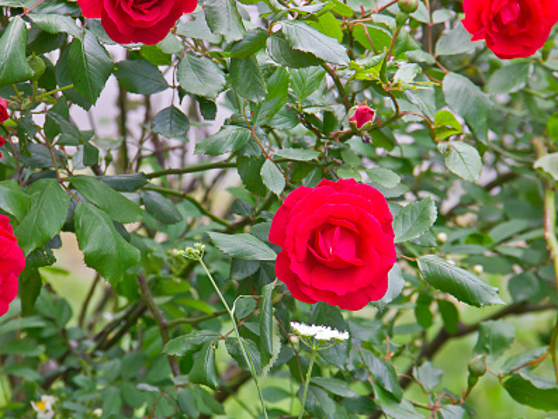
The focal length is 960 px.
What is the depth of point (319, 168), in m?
0.72
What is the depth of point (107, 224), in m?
0.66
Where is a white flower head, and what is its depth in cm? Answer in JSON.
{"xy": [319, 332], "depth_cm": 61.8}
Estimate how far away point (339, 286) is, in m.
0.59
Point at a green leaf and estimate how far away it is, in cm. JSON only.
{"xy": [457, 281], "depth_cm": 64.9}
